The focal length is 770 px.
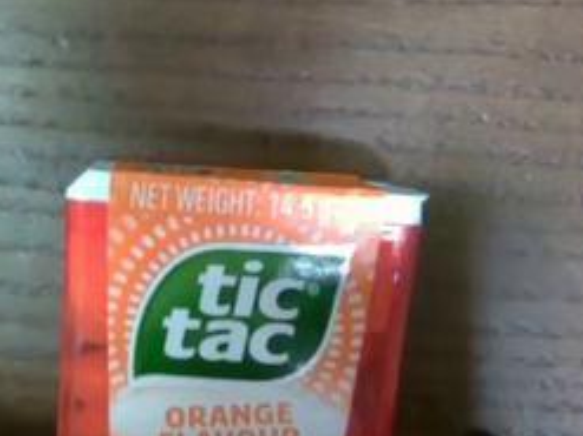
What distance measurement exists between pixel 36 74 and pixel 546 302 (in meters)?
0.070

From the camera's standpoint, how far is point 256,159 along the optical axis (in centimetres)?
9.4

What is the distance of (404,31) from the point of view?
9.6 centimetres

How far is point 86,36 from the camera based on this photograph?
3.46 inches

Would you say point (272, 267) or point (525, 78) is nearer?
point (272, 267)

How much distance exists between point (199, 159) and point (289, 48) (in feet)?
0.056

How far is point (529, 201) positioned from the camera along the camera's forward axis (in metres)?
0.102

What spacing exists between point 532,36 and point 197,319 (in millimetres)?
54

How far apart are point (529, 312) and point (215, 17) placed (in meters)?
0.054

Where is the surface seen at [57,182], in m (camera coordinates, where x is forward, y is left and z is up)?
(0.090, 0.028, 0.004)

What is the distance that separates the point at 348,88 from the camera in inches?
3.75

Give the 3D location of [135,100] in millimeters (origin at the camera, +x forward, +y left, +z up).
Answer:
(90, 19, 14)

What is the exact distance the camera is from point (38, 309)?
91mm

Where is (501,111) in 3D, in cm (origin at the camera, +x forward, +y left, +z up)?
(9.9, -2.5, 1.3)

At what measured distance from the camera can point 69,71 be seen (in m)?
0.088

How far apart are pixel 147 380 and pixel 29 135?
0.107 ft

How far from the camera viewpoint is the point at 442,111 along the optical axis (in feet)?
0.321

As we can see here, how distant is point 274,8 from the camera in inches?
3.62
